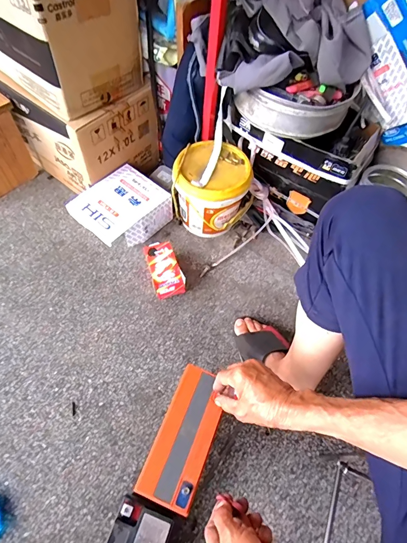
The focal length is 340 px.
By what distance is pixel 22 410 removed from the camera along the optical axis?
627mm

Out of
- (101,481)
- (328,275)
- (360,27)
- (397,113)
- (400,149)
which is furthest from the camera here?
(400,149)

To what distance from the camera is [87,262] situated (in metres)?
0.800

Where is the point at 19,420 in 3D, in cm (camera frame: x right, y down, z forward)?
(-33.5, 27.1, 61.8)

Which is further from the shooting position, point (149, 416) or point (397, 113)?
point (397, 113)

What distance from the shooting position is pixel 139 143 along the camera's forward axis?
0.859 m

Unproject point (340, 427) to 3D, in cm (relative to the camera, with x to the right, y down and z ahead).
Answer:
(14.8, 16.8, 36.6)

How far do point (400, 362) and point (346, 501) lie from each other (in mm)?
380

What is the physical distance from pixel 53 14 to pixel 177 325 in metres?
0.593

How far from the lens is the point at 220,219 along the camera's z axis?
0.802 meters

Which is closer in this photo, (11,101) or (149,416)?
(149,416)

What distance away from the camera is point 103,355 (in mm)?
690

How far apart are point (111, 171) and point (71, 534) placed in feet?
2.364

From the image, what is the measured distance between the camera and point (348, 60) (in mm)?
658

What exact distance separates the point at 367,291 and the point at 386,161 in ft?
2.014

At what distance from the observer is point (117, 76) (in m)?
0.700

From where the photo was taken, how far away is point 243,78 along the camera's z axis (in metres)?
0.636

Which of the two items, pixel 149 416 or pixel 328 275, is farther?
pixel 149 416

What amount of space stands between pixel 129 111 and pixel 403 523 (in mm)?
826

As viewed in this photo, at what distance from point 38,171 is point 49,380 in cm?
57.4

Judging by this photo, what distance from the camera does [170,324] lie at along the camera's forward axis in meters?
0.733

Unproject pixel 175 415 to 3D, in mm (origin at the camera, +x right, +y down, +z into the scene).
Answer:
(-40, 209, 491)

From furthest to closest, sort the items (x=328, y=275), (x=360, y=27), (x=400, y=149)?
(x=400, y=149), (x=360, y=27), (x=328, y=275)
